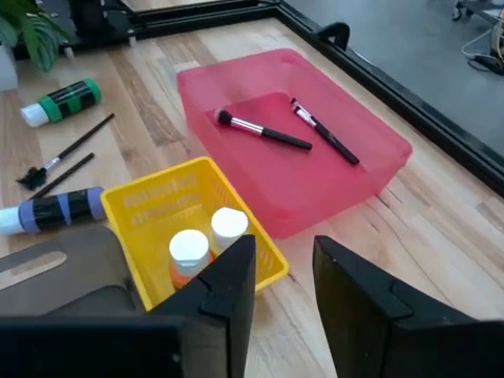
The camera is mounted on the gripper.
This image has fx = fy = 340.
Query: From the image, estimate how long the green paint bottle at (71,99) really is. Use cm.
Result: 10.1 centimetres end to end.
